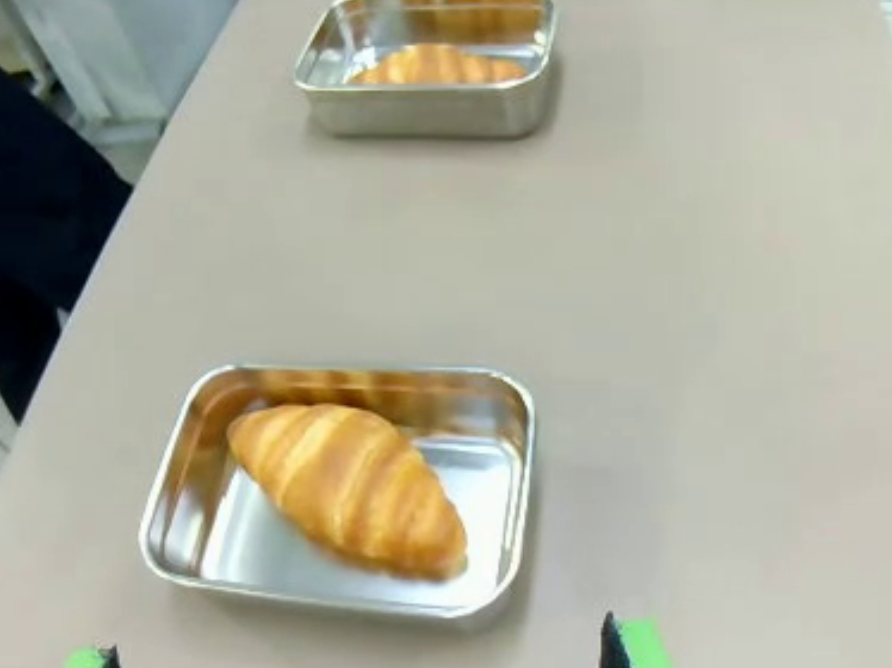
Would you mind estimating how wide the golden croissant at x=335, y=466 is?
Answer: About 0.068 metres
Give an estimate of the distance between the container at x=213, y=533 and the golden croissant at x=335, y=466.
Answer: About 0.090 metres
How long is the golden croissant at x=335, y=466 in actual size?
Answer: About 0.124 metres
